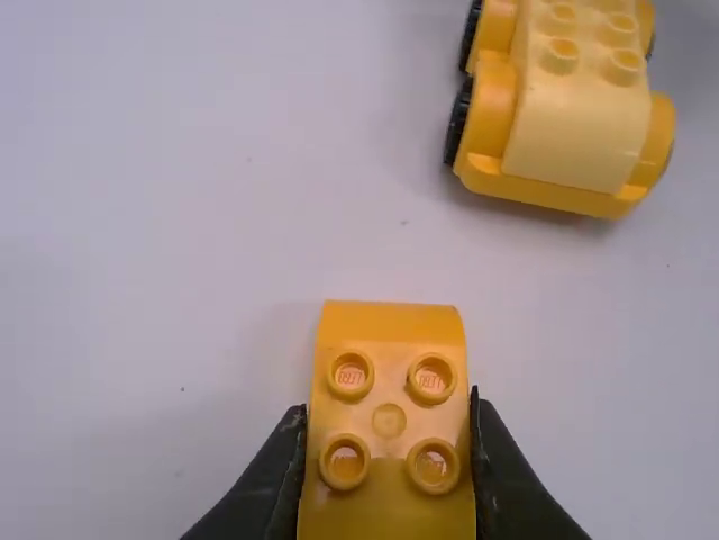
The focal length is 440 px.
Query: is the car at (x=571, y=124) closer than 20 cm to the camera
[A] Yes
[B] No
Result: A
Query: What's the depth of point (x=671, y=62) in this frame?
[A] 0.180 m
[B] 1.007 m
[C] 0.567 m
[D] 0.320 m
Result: A
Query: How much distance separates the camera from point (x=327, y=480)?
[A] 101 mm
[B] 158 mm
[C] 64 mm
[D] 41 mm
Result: C
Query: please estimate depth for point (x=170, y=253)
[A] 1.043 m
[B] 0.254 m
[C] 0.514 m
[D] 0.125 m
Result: D
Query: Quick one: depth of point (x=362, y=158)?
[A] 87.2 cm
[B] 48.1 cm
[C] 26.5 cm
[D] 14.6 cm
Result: D
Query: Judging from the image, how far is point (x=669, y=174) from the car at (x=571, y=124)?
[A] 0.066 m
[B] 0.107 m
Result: A
